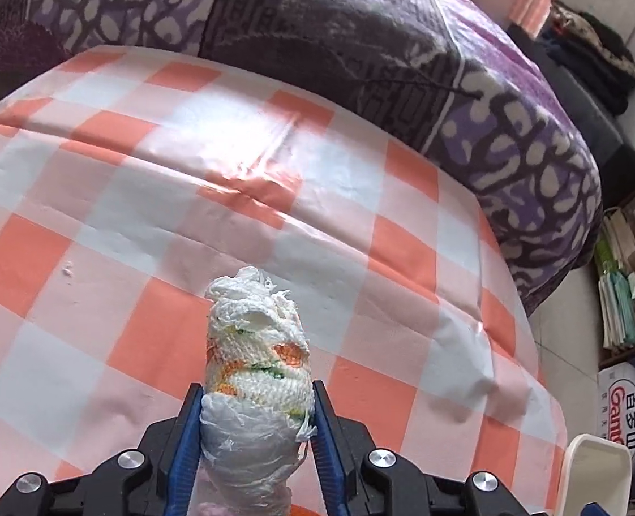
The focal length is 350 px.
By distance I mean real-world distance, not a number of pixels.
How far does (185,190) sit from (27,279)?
112 millimetres

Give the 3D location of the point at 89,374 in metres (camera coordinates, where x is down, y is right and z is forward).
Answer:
(0.057, -0.114, 0.141)

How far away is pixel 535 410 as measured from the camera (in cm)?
22.8

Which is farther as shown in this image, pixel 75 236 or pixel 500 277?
pixel 500 277

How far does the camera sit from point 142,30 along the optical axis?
30.6 cm

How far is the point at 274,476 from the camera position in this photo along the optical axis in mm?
91

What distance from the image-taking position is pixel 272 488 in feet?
0.298

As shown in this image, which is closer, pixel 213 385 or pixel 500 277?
pixel 213 385

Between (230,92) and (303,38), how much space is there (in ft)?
0.343

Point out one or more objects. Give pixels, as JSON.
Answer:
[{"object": "foam-net wad", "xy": [258, 386]}]

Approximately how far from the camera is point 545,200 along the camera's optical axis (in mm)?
353

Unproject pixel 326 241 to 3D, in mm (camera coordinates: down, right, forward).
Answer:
(-10, 6, 217)

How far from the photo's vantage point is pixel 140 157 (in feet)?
0.674

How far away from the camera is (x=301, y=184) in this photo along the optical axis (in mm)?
236

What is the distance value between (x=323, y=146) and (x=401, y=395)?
0.640 feet

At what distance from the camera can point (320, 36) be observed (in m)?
0.306

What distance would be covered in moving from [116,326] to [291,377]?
0.114 m

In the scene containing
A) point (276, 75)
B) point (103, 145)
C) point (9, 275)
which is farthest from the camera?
point (276, 75)
